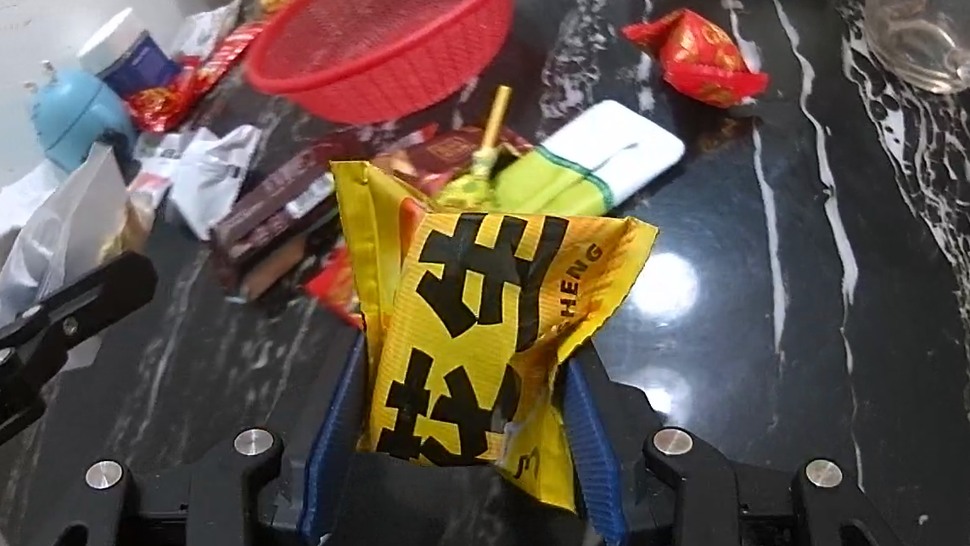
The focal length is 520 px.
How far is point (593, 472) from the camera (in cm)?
7.6
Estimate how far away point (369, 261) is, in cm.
11.9
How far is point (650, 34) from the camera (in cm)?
22.5
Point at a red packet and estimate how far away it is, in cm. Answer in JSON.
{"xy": [703, 63], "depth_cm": 19.7}
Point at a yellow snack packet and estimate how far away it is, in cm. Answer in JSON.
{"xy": [476, 305], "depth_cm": 10.2}
